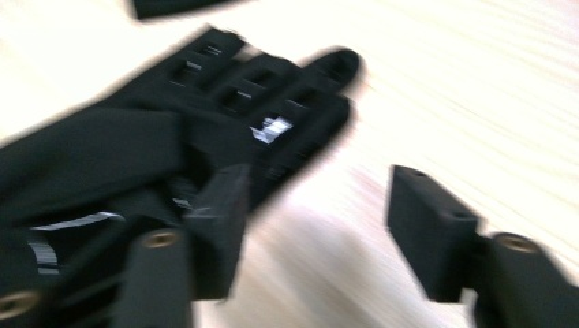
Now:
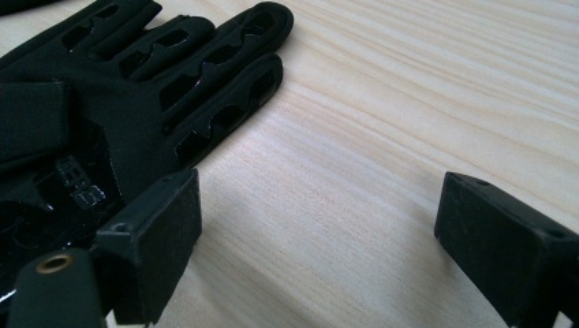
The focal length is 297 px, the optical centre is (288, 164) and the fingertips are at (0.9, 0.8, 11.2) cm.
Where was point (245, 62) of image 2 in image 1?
[322, 103]
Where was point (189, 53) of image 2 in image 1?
[275, 93]
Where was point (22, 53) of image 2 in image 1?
[140, 84]
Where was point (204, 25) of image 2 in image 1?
[287, 66]
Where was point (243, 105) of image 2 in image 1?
[318, 141]
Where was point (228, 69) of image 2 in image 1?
[309, 109]
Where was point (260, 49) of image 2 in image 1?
[334, 92]
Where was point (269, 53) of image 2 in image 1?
[341, 96]
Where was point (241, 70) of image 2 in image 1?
[318, 110]
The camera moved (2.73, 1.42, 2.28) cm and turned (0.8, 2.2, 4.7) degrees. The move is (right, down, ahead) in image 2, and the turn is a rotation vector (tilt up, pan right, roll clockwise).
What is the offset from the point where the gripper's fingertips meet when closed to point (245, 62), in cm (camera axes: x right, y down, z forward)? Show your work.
In image 1: (322, 103)
Lens distortion: small
With the camera's turn undone = (322, 103) rotated by (-0.8, -2.2, -4.7) degrees = (306, 105)
Parallax in x = 306 - 245 = 61 px
Pixels from centre = 306 - 288 = 18 px
Depth = (focal length * move right - pixels from centre * move ahead) / parallax = (297 * 2.73 - 18 * 2.28) / 61 = (810.81 - 41.04) / 61 = 769.77 / 61 = 12.6 cm
Right of the camera = (x - centre x) * depth / focal length = (245 - 288) * 12.6 / 297 = -1.8 cm
Down from the camera = (y - centre y) * depth / focal length = (62 - 164) * 12.6 / 297 = -4.3 cm
Offset = (right, down, depth) - fingertips = (-1.8, -4.3, 12.6) - (0.9, 0.8, 11.2) = (-2.7, -5.1, 1.4) cm
Between the fingers? no
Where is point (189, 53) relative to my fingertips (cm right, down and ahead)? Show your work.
In image 1: (275, 93)
Lens distortion: small
With the camera's turn undone = (275, 93) rotated by (-0.8, -2.2, -4.7) degrees = (258, 99)
Parallax in x = 258 - 189 = 69 px
Pixels from centre = 258 - 288 = -30 px
Depth = (focal length * move right - pixels from centre * move ahead) / parallax = (297 * 2.73 - (-30) * 2.28) / 69 = (810.81 - (-68.4)) / 69 = 879.21 / 69 = 12.7 cm
Right of the camera = (x - centre x) * depth / focal length = (189 - 288) * 12.7 / 297 = -4.2 cm
Down from the camera = (y - centre y) * depth / focal length = (53 - 164) * 12.7 / 297 = -4.7 cm
Offset = (right, down, depth) - fingertips = (-4.2, -4.7, 12.7) - (0.9, 0.8, 11.2) = (-5.1, -5.5, 1.5) cm
Between the fingers? no
